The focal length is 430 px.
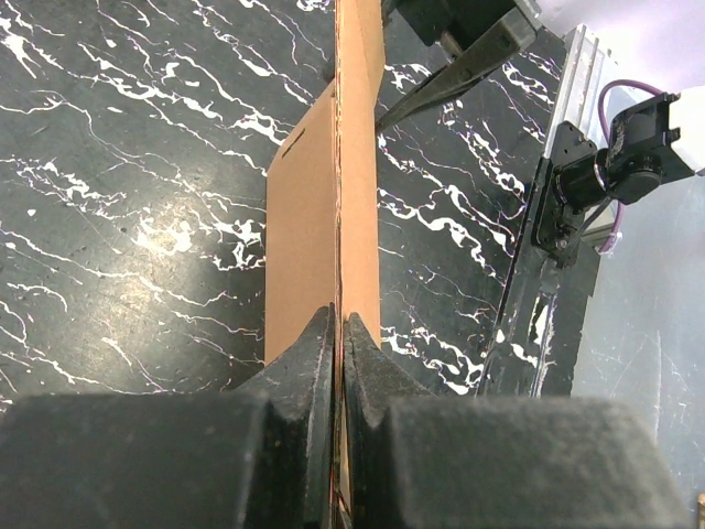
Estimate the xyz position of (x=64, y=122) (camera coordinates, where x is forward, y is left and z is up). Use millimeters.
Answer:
(325, 213, 110)

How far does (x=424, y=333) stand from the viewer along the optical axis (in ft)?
1.39

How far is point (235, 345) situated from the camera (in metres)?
0.34

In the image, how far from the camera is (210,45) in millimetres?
389

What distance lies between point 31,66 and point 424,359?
1.335 ft

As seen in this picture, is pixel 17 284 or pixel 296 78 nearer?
pixel 17 284

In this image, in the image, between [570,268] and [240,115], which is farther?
[570,268]

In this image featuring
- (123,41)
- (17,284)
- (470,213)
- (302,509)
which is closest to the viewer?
(302,509)

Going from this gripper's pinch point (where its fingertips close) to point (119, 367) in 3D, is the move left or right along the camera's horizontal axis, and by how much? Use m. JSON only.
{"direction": "left", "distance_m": 0.160}

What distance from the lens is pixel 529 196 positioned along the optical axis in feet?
1.74

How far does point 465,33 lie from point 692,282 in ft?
1.96

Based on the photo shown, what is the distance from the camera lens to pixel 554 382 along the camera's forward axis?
1.583 feet

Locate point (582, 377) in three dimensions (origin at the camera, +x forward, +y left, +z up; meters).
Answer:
(0.504, -0.280, -0.130)

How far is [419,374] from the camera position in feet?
1.35

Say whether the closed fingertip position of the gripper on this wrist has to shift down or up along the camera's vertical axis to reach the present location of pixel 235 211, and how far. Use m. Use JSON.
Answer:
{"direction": "up", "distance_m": 0.067}

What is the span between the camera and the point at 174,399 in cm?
3.4

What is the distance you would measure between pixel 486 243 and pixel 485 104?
180 millimetres

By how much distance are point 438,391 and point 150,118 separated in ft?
1.16

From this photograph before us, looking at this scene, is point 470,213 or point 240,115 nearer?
point 240,115

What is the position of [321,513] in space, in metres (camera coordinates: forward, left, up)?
(0.076, 0.004, -0.043)

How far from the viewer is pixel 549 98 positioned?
58.7 cm

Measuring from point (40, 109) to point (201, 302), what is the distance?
7.35 inches

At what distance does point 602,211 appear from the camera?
0.54 meters

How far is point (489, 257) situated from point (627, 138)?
0.19 metres

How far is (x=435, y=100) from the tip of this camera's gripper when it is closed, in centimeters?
20.7

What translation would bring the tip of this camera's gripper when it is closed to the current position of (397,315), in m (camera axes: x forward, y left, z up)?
(0.265, -0.052, -0.027)

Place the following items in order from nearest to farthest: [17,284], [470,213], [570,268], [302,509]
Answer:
[302,509], [17,284], [470,213], [570,268]
